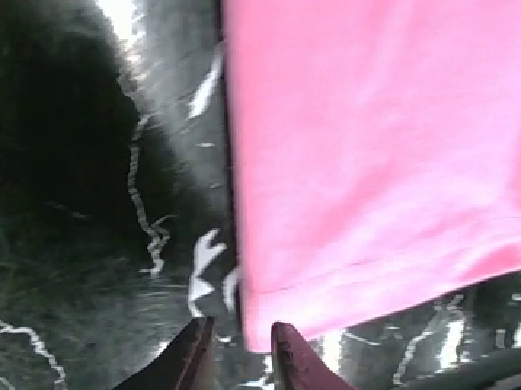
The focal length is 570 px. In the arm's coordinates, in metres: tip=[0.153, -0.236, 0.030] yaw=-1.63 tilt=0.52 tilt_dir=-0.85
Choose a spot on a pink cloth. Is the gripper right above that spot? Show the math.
Pink cloth: pixel (462, 88)
Going straight down, the gripper lands at: (213, 293)
Offset right in the image ≈ 0.072 m
Offset up in the image ≈ 0.056 m
Image right, in the arm's axes = (cos(yaw), sin(yaw)) = (cos(-1.63), sin(-1.63)) = (-0.059, -0.998)
Image up, in the arm's axes = (-sin(yaw), cos(yaw)) = (0.998, -0.059)
Move = offset right × image right + offset up × image up = 0.072 × (-0.059, -0.998) + 0.056 × (0.998, -0.059) = (0.052, -0.075) m
New position = tip + move = (0.153, -0.236) + (0.052, -0.075) = (0.205, -0.311) m
Distance to move = √(0.052² + (-0.075)²) = 0.091 m
Lined up (within 0.02 m)? 0.091 ≥ 0.02, so no
